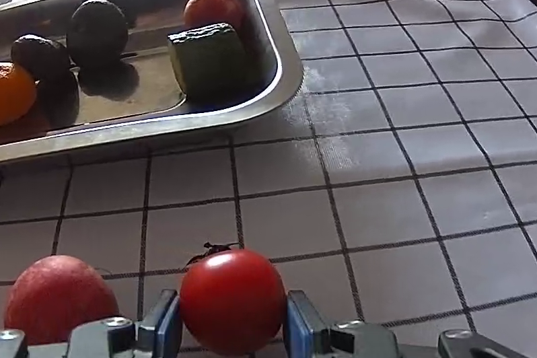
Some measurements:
**Question:** The round red tomato — how wide is it in reality?
**Answer:** approx. 2.8cm

**Question:** In this picture, how far from the camera is the checked worktop?
**Answer:** approx. 21.7cm

**Question:** Farther one, the steel tray or the round red tomato?
**Answer:** the steel tray

**Question:** Please estimate how far the steel tray at (277, 88) lies from the round red tomato at (231, 300).
**Answer:** approx. 12.3cm

